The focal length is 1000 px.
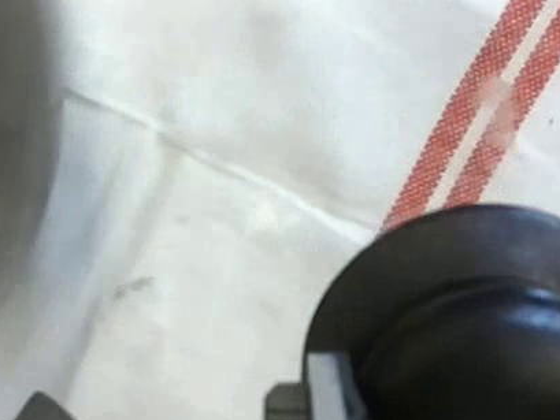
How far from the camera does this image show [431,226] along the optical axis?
0.547ft

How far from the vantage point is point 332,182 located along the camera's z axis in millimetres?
345

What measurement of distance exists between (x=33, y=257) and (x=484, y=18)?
17.6 centimetres

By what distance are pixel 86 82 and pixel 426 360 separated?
0.225m

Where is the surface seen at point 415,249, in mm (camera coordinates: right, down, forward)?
(22, 7, 165)

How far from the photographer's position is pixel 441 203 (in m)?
0.343

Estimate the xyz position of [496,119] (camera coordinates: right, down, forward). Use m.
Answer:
(0.071, -0.029, 0.334)

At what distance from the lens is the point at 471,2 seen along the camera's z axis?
0.324 metres

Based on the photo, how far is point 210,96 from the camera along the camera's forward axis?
0.341m

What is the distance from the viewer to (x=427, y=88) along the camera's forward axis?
33.3 cm

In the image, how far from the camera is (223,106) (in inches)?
13.45

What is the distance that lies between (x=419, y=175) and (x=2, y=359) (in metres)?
0.169

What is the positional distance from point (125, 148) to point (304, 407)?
21.5 centimetres

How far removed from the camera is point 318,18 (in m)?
0.331

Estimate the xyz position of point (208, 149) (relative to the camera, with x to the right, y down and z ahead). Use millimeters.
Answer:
(-24, -20, 346)

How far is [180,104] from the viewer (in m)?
0.343
